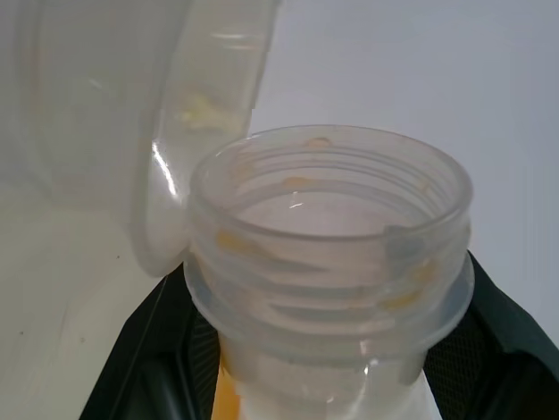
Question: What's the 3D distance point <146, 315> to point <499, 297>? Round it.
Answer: About 7 centimetres apart.

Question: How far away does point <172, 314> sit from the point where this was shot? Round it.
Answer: Close to 7 centimetres.

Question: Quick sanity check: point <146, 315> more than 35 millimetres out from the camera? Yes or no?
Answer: yes

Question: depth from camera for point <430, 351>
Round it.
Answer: 8 centimetres from the camera.

